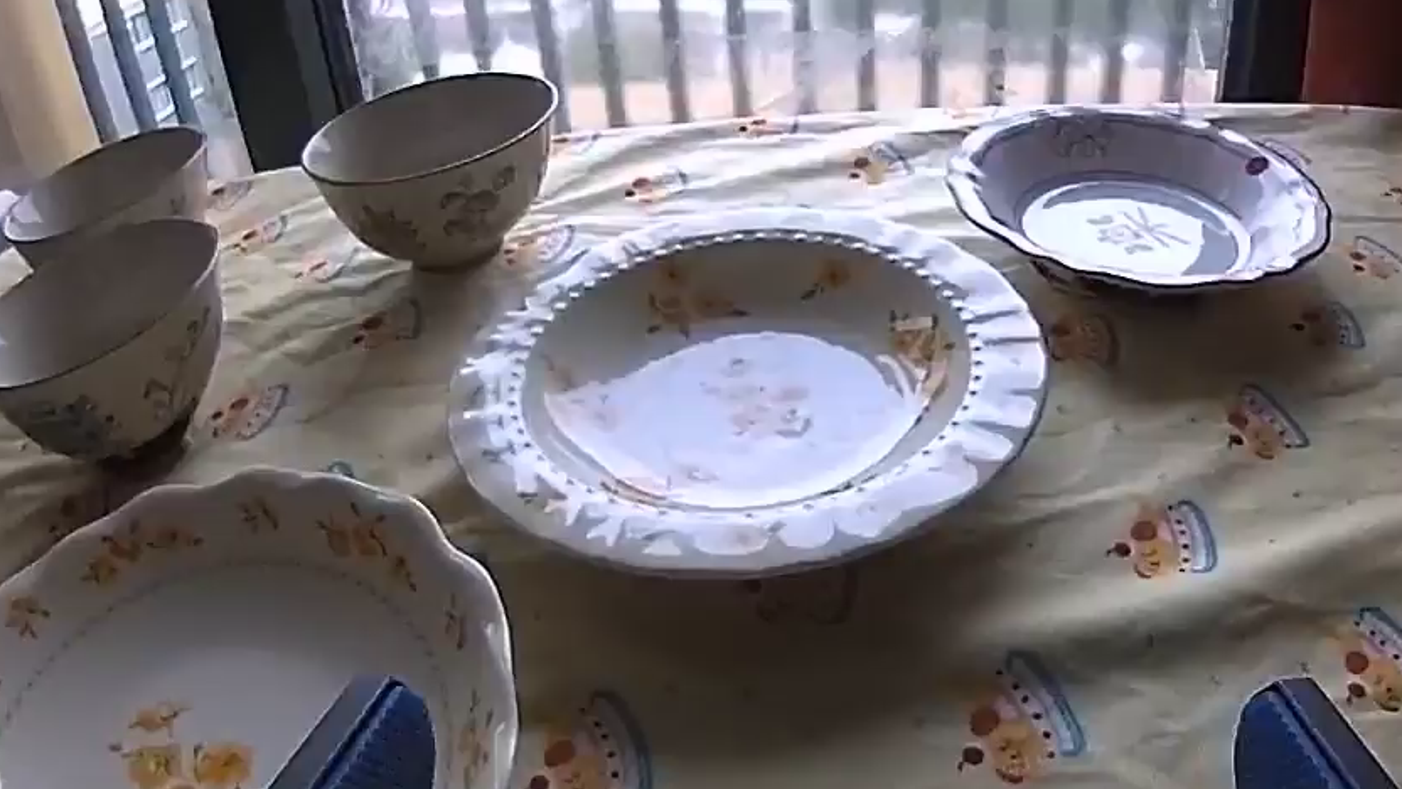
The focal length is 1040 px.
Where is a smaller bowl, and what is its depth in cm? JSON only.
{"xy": [452, 176], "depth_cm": 40.9}
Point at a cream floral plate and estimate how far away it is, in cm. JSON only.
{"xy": [742, 390], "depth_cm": 38.1}
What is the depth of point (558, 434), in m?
0.345
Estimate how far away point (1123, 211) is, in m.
0.480
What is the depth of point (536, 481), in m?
0.305
